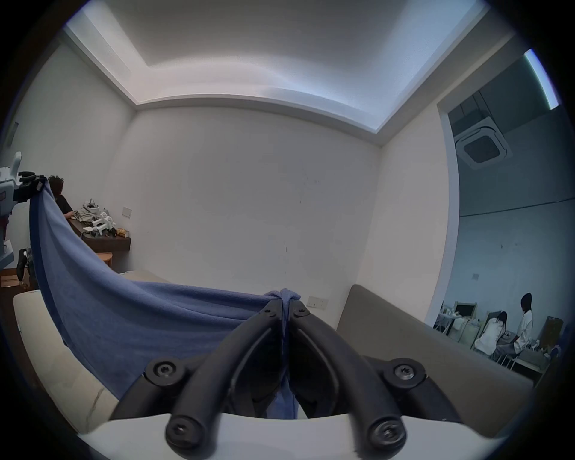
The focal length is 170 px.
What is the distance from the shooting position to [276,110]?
1380 mm

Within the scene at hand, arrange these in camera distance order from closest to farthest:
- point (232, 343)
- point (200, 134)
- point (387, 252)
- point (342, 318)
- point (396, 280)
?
point (232, 343)
point (396, 280)
point (387, 252)
point (342, 318)
point (200, 134)

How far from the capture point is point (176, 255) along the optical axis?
1.347 m

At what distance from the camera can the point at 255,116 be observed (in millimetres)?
1427

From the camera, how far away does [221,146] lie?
55.24 inches

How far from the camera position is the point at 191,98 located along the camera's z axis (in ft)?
4.151

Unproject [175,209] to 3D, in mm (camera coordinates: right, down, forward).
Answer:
(-1053, -197, 1363)

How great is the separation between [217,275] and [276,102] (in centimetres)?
164.7

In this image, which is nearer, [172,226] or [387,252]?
[387,252]

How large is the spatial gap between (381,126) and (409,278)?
1.279 metres

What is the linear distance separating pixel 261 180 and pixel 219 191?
0.390 metres

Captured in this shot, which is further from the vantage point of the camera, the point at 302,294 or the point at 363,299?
the point at 302,294

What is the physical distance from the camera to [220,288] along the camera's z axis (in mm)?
1352

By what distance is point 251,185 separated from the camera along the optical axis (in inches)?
55.11

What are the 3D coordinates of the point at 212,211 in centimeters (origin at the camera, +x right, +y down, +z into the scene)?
(-65.3, -16.4, 137.8)

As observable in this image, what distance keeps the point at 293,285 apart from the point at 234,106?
6.023 feet

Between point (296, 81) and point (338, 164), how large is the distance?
1.048m

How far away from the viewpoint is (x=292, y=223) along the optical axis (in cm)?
139.9

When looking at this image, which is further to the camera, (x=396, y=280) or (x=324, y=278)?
(x=324, y=278)

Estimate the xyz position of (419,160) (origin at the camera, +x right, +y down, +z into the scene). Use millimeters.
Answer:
(898, -476, 866)

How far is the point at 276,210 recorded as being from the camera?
4.589ft

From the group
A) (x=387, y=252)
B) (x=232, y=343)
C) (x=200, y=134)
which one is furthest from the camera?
(x=200, y=134)

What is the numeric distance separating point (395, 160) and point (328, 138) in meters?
0.658
